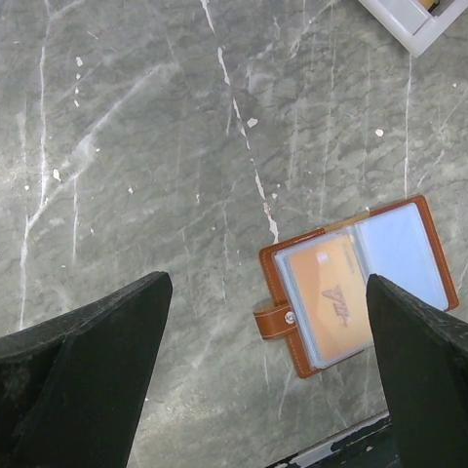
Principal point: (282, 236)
### Measured from the gripper fingertips, where does the orange credit card sit? Use millimeters and the camera axes x right, y down, z forward, and give x, y, z.
(35, 16, 146)

